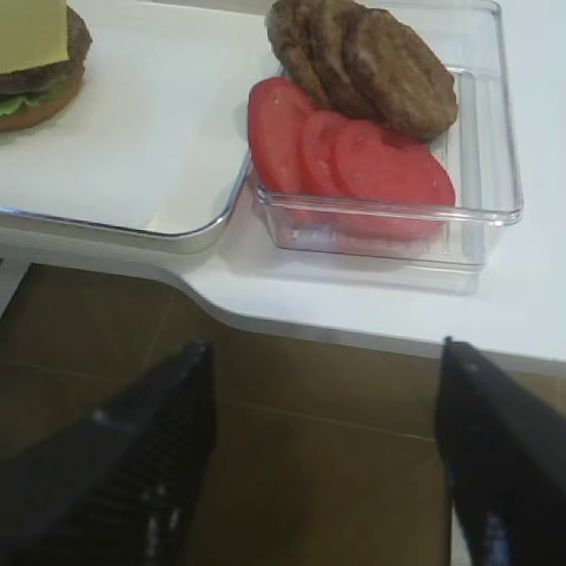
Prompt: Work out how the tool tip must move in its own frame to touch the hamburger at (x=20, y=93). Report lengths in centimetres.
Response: 18.8 to the left, 4.1 up, 27.3 forward

